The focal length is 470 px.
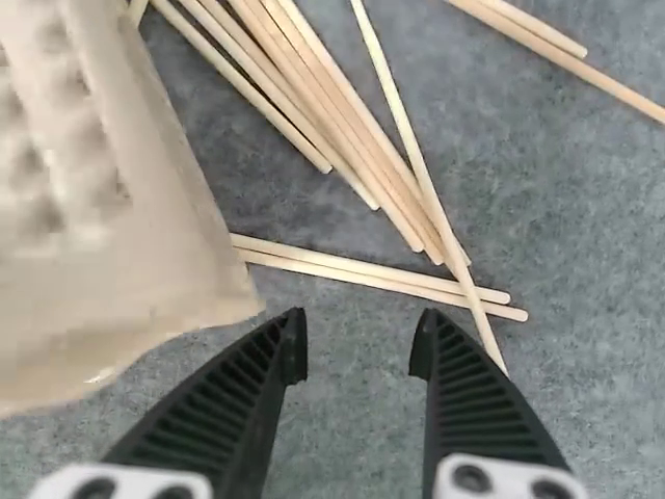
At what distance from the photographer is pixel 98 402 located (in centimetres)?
21.9

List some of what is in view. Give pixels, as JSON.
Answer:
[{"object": "basket", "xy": [95, 208]}]

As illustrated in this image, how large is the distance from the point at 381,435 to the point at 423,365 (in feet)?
0.422

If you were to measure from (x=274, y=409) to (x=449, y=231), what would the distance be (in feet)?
0.443

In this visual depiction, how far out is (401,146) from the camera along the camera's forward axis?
0.220 meters

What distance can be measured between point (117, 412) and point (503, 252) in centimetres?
19.9

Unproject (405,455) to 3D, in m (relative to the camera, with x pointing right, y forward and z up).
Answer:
(0.031, 0.236, -0.104)

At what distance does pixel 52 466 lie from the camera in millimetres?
220

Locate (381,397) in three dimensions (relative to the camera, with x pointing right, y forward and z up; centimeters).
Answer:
(1.9, 23.3, -7.3)

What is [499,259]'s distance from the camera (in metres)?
0.230

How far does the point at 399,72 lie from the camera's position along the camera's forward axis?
21.9 cm

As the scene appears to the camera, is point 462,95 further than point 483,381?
Yes

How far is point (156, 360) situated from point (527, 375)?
0.600 feet

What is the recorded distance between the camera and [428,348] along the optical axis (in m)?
0.118

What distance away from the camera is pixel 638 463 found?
0.826ft

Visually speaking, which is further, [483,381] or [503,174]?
[503,174]

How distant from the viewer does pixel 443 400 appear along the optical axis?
3.78 inches
